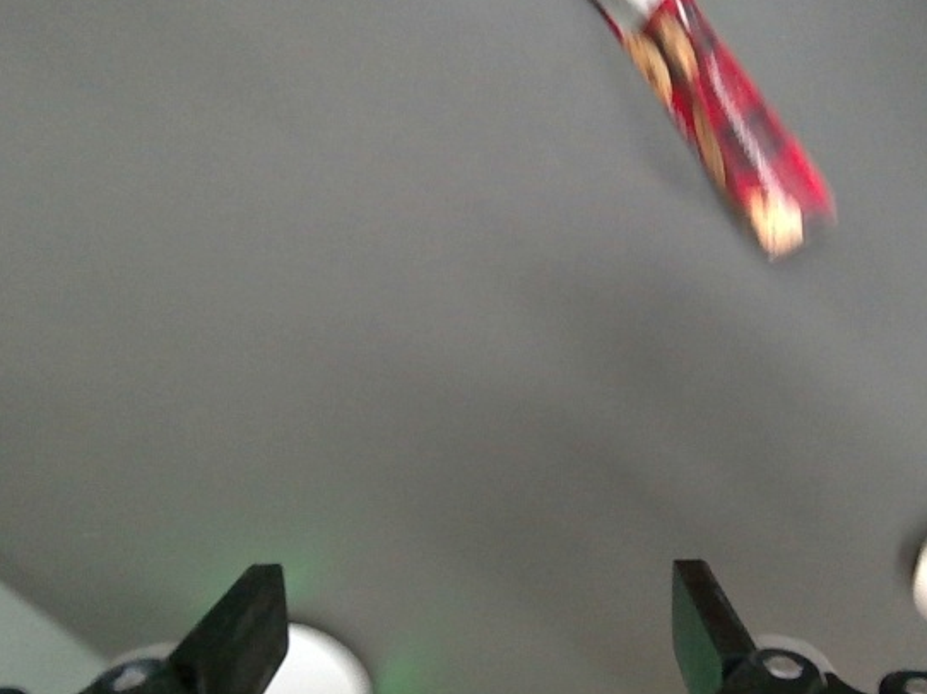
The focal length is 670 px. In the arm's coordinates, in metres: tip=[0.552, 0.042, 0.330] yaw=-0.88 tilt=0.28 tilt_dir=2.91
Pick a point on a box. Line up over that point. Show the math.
Box: pixel (698, 88)
Spot straight below the gripper: (607, 273)
Gap right in the image ~ 0.054 m
Gap up in the image ~ 0.122 m
Image right, in the arm's axes = (cos(yaw), sin(yaw)) = (cos(-0.88), sin(-0.88)) = (0.637, -0.771)
Image up, in the arm's axes = (-sin(yaw), cos(yaw)) = (0.771, 0.637)
Move = gap right * image right + gap up * image up = 0.054 * (0.637, -0.771) + 0.122 * (0.771, 0.637) = (0.128, 0.036) m
Target = tip + move = (0.552, 0.042) + (0.128, 0.036) = (0.680, 0.078) m
Distance to move = sqrt(0.128**2 + 0.036**2) = 0.133 m
Lined up before moving (within 0.02 m)? 0.133 >= 0.02, so no
